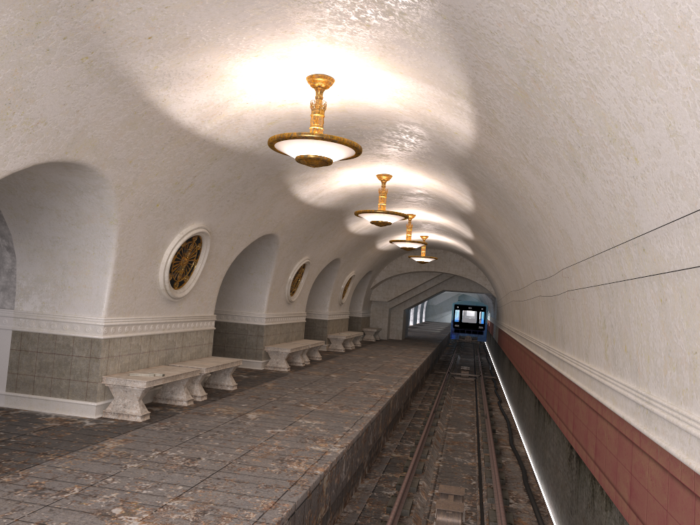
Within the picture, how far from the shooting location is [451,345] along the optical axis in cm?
4227

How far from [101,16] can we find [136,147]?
2069 millimetres

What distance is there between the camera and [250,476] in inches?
218

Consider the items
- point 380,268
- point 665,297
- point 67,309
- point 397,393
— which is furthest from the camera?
point 380,268

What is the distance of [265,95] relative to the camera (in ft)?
22.4

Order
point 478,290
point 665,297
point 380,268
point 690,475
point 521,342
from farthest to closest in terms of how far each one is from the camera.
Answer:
point 478,290 → point 380,268 → point 521,342 → point 665,297 → point 690,475

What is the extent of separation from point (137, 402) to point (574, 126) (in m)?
6.05

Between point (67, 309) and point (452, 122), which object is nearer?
point (452, 122)

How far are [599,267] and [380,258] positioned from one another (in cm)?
1820

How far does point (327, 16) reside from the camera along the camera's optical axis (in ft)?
16.4

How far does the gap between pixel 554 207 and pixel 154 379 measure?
518cm

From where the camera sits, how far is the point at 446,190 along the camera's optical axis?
11.1 metres

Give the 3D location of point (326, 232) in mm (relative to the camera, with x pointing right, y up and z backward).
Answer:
(-571, 737, -14689)

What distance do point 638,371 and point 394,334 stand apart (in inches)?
939

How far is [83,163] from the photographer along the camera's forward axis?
6.13m

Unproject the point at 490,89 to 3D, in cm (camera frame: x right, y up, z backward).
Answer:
(112, 138, -484)

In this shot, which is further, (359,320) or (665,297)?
(359,320)

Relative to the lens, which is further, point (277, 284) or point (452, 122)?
point (277, 284)

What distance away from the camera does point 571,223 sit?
537 centimetres

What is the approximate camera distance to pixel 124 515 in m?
4.41

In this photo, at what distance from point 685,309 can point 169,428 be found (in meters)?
5.90

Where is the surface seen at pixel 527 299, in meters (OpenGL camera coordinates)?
(3.41, -0.72, -11.65)

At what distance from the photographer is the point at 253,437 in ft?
23.2
